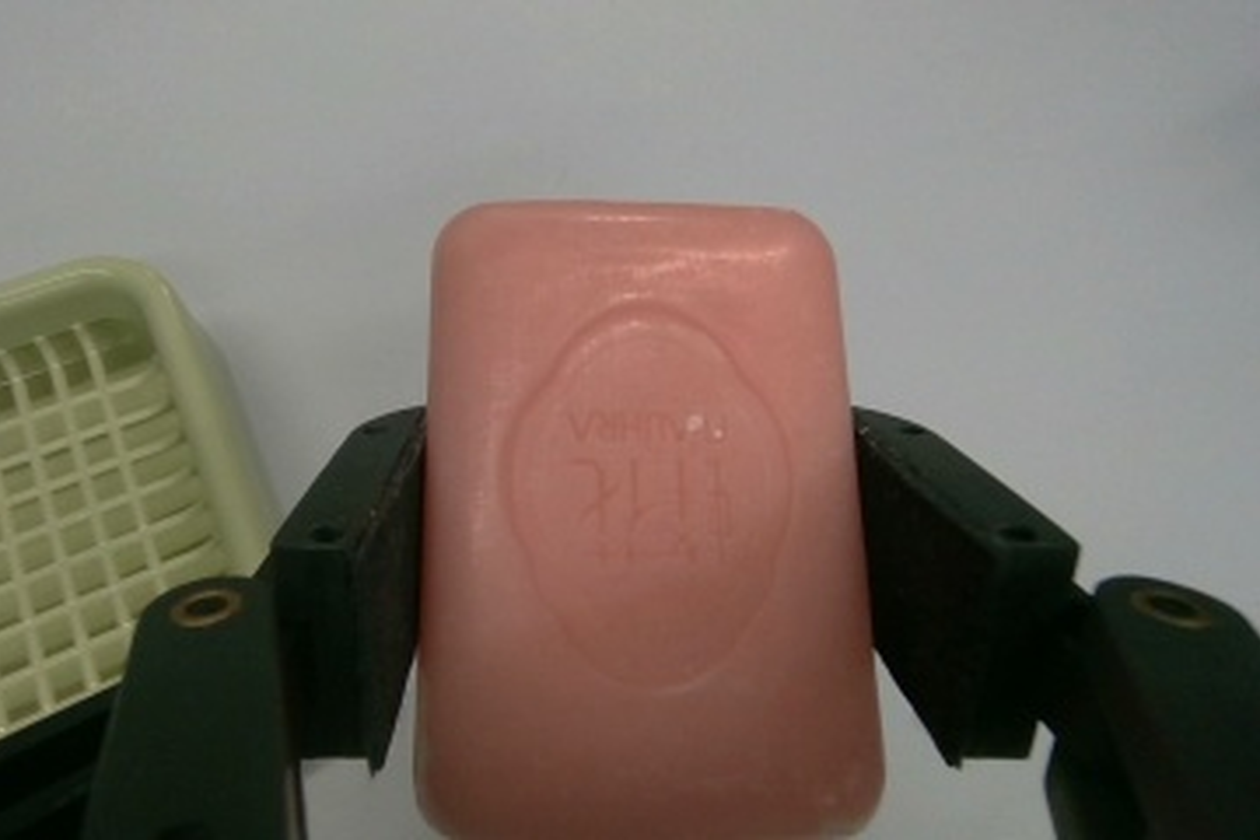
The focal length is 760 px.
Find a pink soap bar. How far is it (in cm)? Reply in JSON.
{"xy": [649, 691], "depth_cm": 7.4}
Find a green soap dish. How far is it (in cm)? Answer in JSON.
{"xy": [40, 488], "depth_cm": 17.0}
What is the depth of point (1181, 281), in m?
0.241
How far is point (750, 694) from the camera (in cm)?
7.5
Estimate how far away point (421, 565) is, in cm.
8.3
